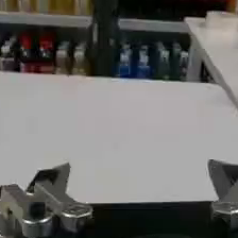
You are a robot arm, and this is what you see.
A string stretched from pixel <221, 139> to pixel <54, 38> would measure 112 cm.
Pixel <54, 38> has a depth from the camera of 147 cm.
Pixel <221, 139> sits 49 cm from the camera.
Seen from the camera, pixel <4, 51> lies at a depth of 141 cm.
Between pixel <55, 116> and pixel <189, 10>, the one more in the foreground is pixel <55, 116>.
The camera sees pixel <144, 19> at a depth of 132 cm.
